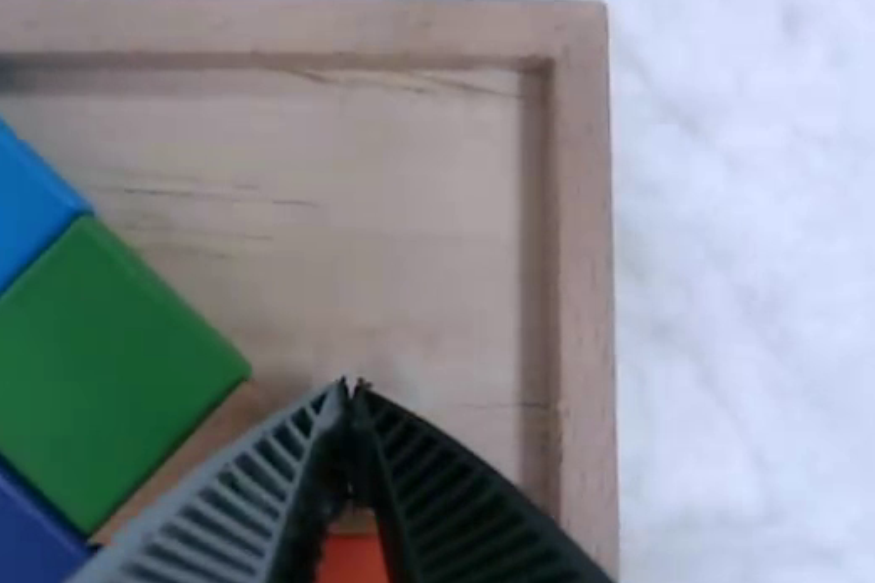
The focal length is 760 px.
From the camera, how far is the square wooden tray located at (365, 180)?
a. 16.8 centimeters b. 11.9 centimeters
b
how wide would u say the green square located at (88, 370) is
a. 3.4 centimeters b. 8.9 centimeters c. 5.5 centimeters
a
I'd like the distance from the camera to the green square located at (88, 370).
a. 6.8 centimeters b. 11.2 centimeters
b
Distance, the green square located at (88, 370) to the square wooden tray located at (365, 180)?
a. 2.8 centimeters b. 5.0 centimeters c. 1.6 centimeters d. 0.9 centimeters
b
